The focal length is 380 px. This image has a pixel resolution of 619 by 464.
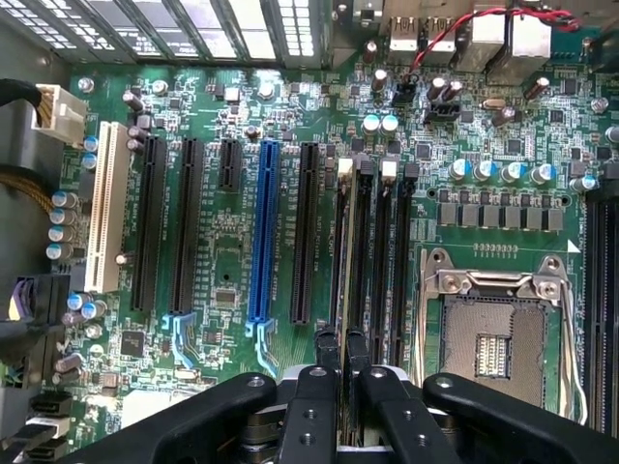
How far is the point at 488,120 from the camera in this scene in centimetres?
19.5

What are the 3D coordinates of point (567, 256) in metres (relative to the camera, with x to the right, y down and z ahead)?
(0.128, 0.010, 0.187)

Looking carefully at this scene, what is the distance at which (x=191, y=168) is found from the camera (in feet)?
0.63

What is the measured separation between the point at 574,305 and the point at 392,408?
0.15m

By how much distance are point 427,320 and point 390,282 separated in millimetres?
26

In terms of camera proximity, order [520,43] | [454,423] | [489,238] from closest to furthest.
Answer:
[454,423] → [520,43] → [489,238]

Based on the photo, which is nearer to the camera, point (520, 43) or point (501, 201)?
point (520, 43)

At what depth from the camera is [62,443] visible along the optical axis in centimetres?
19.2

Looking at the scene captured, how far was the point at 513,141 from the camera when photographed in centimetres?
19.3

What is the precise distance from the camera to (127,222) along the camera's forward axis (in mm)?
200

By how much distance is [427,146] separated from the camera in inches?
7.67

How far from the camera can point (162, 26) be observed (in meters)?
0.17

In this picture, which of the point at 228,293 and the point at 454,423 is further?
the point at 228,293

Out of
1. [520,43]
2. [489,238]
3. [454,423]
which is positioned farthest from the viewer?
[489,238]

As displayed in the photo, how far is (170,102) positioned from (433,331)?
182 millimetres

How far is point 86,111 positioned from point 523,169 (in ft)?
0.76

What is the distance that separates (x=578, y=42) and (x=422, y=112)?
0.08m

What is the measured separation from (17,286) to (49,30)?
12.2 centimetres

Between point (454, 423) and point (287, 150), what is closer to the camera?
point (454, 423)

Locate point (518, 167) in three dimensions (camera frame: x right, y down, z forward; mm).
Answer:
(102, -33, 184)

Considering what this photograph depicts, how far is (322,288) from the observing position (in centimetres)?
19.4

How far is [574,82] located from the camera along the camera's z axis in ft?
0.63

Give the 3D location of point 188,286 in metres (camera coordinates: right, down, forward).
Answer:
(-0.061, 0.026, 0.193)
